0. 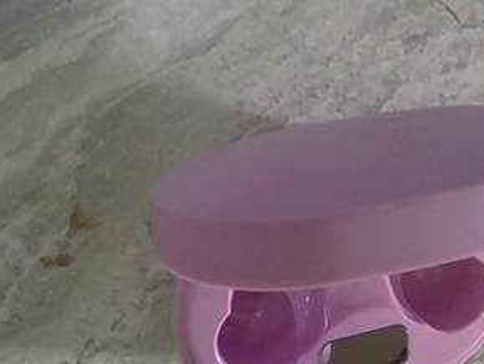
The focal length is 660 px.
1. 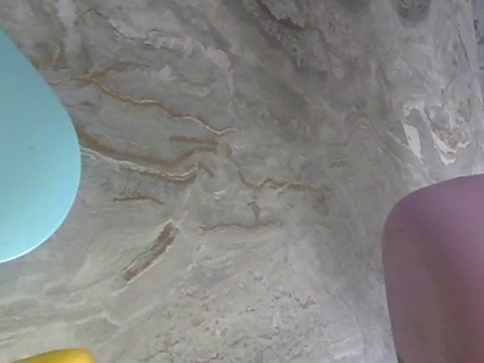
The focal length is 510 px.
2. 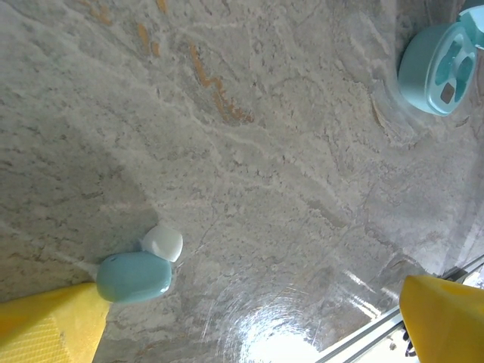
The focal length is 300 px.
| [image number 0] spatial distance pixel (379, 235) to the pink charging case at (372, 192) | 0.2 inches. |
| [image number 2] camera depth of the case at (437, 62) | 5.3 inches. |
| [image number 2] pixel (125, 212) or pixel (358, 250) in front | Pixel (125, 212). |
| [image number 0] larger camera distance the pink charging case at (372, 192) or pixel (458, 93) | Pixel (458, 93). |
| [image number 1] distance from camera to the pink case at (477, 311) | 3.4 inches. |
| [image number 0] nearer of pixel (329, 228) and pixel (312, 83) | Pixel (329, 228). |
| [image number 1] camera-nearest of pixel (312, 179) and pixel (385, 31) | Pixel (312, 179). |
